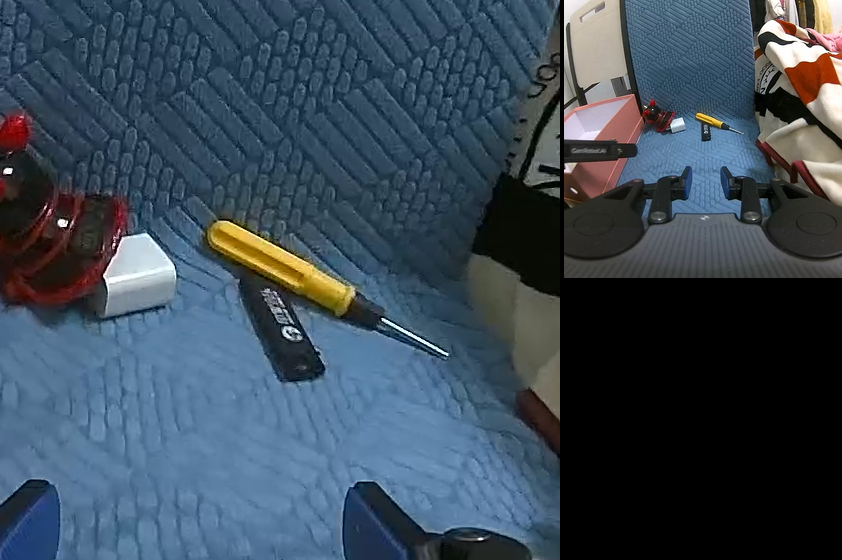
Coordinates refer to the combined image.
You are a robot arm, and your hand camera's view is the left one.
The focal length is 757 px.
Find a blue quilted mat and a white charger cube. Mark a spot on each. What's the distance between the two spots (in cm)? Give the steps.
Blue quilted mat: pixel (205, 415), depth ≈ 37.4 cm
White charger cube: pixel (140, 275), depth ≈ 40.9 cm
Offset in the image plane ≈ 8.0 cm
Depth offset = 40.9 - 37.4 = 3.5 cm
Total distance = sqrt(offset in the image plane^2 + depth offset^2) = sqrt(8.0^2 + 3.5^2) = 8.7 cm
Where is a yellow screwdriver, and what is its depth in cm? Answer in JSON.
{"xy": [295, 270], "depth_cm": 45.5}
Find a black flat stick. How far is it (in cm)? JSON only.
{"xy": [280, 325], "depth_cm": 43.1}
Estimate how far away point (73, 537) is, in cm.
30.3
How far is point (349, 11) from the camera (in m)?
0.394
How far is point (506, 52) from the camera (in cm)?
41.7
